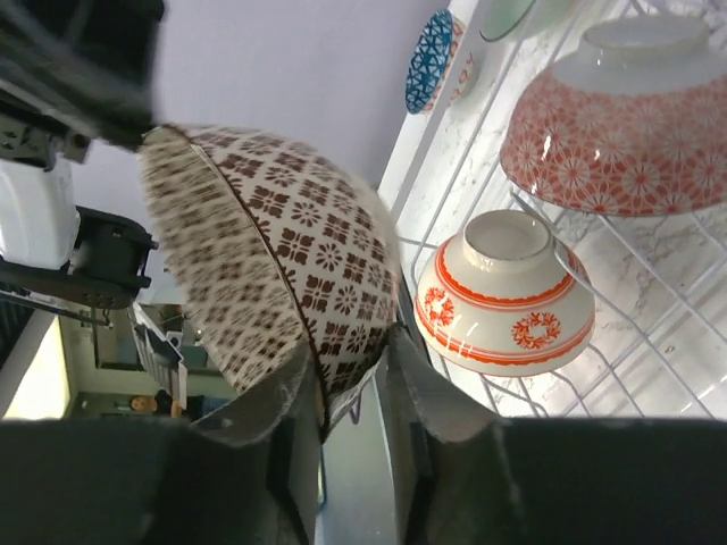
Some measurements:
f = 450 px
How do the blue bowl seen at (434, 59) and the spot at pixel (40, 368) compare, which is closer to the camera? Going with the blue bowl seen at (434, 59).
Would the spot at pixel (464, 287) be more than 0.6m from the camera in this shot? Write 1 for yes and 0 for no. 0
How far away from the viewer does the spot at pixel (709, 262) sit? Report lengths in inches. It's roughly 9.5in from the lens.
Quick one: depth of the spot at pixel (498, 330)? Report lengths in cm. About 24.3cm from the camera.
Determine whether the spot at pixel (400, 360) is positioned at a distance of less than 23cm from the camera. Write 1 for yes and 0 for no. 1
